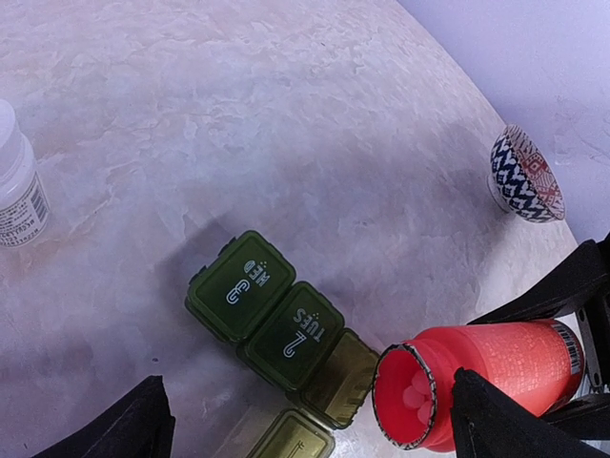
Bucketing x into two bins where bin 0 is the right half, which does the blue-patterned bowl at [521, 181] fall in, column 1 or column 0? Column 0.
Suppose a gust pushed the white bottle at [24, 207] leftward in the camera's view. Would that bring it nearer to the orange bottle at [532, 358] side to side? No.
From the viewpoint of someone looking back toward the camera, is the white bottle at [24, 207] on their right or left? Right.
If you cut the photo in half but wanted to keep the orange bottle at [532, 358], which half would you throw away, right or left? Left.
